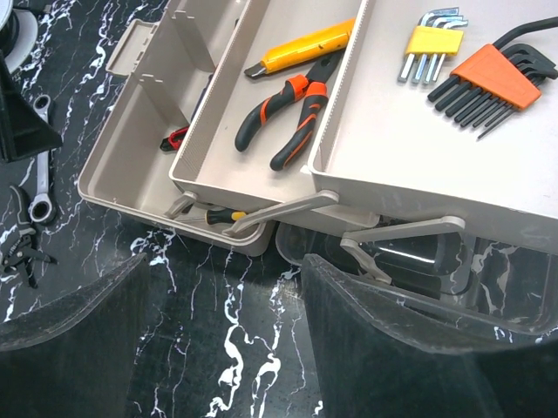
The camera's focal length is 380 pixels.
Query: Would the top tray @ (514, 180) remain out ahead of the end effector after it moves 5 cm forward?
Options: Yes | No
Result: Yes
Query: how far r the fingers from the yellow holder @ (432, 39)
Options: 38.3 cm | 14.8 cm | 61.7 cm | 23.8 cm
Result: 23.8 cm
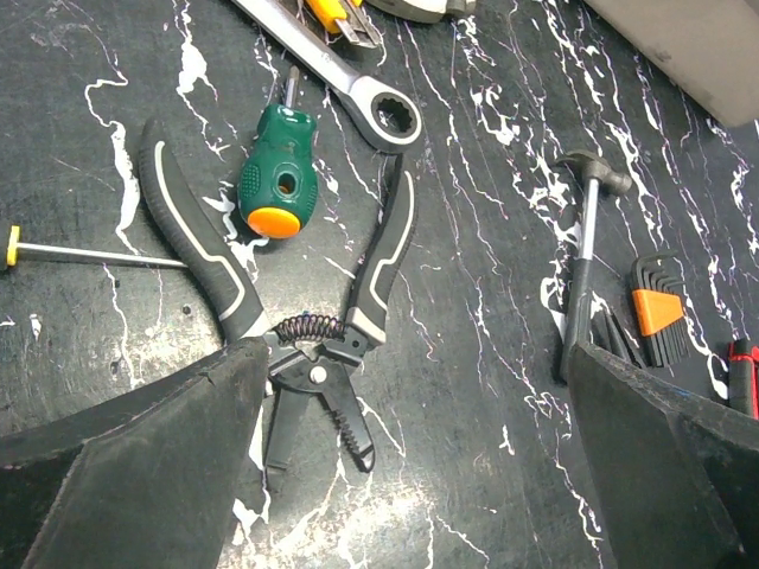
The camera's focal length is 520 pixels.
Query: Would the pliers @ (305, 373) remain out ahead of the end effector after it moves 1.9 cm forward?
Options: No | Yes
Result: Yes
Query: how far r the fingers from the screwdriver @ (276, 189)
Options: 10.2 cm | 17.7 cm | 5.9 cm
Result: 10.2 cm
